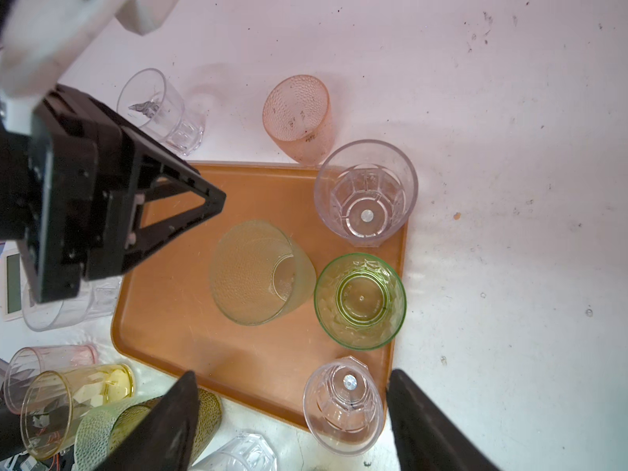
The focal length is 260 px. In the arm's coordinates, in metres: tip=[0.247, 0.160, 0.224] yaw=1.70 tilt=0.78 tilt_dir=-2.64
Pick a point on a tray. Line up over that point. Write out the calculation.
Tray: at (258, 364)
Going straight down, the gripper lands at: (339, 340)
Offset right in the picture ~ -0.109 m
Offset up in the picture ~ -0.037 m
Picture right, in the arm's axes = (cos(yaw), sin(yaw)) = (cos(1.70), sin(1.70)) = (-0.129, 0.992)
Picture up, in the arm's axes = (-sin(yaw), cos(yaw)) = (-0.992, -0.129)
Move = offset right * picture right + offset up * picture up = -0.109 * (-0.129, 0.992) + (-0.037) * (-0.992, -0.129) = (0.051, -0.103) m
Target = tip + move = (0.247, 0.160) + (0.051, -0.103) = (0.298, 0.057) m
Distance to move = sqrt(0.051**2 + (-0.103)**2) = 0.115 m
Lined up before the move (within 0.02 m)? 0.115 >= 0.02, so no
